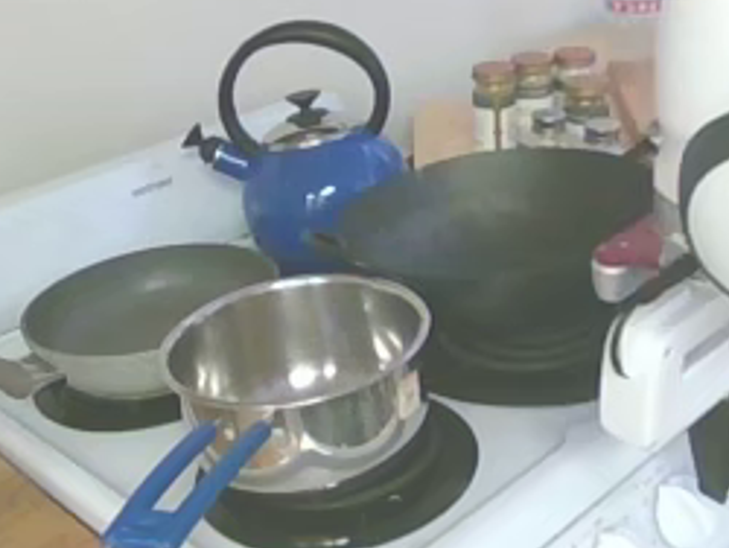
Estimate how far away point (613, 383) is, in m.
0.616
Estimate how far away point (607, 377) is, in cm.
61.8
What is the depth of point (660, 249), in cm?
63.9
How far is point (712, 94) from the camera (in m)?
0.565
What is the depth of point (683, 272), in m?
0.610
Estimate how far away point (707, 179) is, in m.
0.481
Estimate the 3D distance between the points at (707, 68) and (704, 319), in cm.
13.9
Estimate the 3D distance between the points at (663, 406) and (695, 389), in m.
0.029
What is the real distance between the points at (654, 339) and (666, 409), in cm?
4.7
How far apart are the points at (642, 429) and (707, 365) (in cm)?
5.4
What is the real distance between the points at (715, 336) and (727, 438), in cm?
9.1
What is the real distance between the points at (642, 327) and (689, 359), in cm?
4.2
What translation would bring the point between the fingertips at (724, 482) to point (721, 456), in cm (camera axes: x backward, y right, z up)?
2.9, -1.0, 2.4
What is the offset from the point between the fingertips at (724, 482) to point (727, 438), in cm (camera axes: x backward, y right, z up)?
3.8, -0.9, 3.6
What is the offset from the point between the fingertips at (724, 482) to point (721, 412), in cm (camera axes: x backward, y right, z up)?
5.3, -1.7, 5.5
